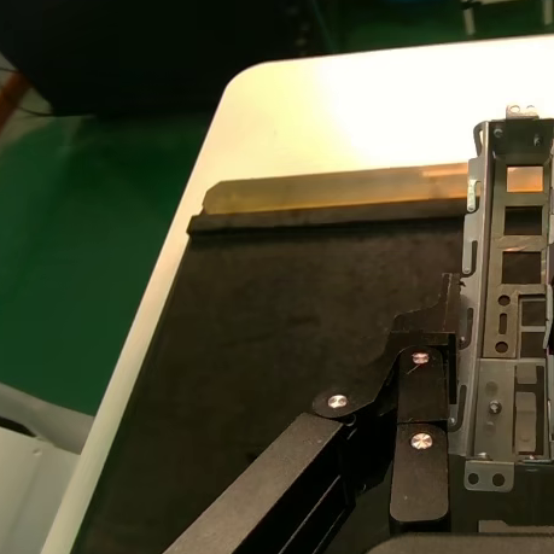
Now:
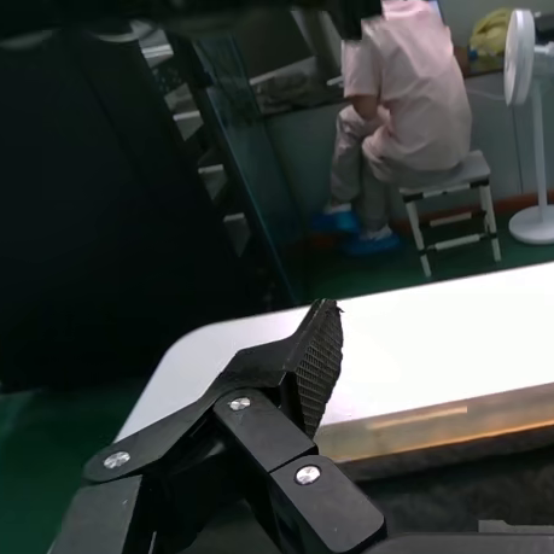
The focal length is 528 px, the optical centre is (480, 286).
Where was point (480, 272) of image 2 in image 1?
[529, 34]
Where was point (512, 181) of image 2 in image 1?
out of view
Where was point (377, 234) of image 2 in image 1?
out of view
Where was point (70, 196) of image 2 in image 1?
out of view
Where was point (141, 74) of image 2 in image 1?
out of view
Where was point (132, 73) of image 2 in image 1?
out of view
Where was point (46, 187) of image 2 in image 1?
out of view
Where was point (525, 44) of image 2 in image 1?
out of view
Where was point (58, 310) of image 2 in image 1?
[90, 34]
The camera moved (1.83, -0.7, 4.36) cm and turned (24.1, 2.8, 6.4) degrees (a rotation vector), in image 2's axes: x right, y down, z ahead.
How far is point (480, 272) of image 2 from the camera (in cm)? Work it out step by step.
Match in image 1: (529, 34)
Lens distortion: small
With the camera's turn undone = (529, 34) rotated by (-24.1, -2.8, -6.4) degrees = (485, 271)
Parallax in x = 485 - 480 = 5 px, too small to triangulate
Estimated depth ~ 218.4 cm
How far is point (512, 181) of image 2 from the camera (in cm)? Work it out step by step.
Match in image 1: out of view, so can't triangulate
Estimated depth ~ 252.7 cm
